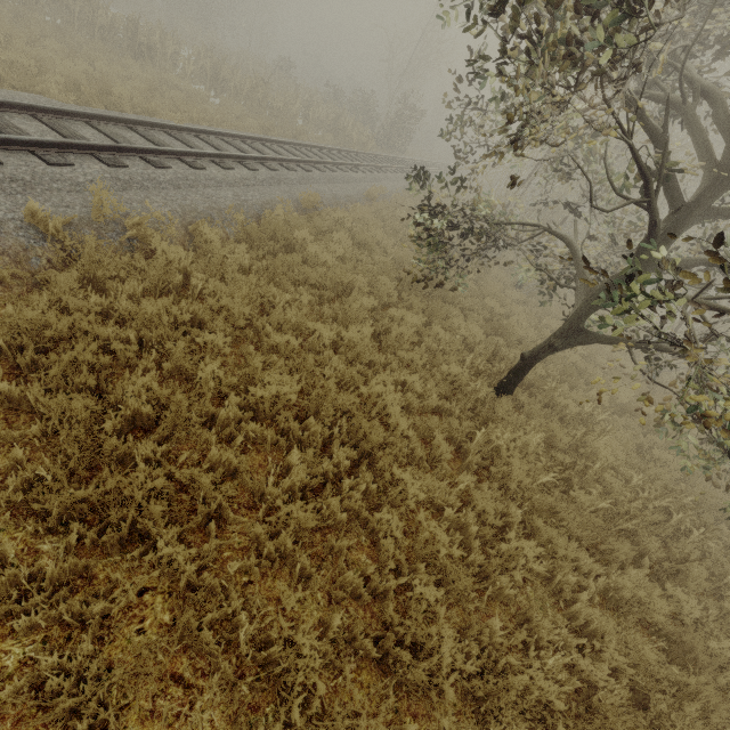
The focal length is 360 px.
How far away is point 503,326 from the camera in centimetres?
974

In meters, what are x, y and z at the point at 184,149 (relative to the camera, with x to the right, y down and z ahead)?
(-4.26, -5.07, 8.60)

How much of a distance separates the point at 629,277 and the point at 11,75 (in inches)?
552

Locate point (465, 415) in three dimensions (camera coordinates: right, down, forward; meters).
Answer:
(1.85, 0.93, 6.69)

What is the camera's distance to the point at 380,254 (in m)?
10.3

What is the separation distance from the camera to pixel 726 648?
179 inches

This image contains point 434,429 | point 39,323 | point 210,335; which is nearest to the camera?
point 39,323

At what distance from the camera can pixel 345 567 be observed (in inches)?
143

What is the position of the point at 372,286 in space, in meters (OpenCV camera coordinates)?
(0.18, -1.94, 9.05)

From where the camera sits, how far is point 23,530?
9.86ft

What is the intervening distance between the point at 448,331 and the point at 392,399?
13.0 ft

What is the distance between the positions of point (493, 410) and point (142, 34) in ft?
70.4

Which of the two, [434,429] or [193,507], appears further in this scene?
[434,429]

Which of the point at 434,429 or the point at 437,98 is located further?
the point at 437,98

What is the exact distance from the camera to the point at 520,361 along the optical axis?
718 cm

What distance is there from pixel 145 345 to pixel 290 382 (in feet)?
6.37

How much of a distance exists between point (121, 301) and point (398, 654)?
17.2 ft

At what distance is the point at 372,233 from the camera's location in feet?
36.7

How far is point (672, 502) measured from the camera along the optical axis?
21.7 feet

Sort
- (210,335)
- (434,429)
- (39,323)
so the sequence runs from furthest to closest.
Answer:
(434,429), (210,335), (39,323)

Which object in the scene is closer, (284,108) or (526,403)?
(526,403)
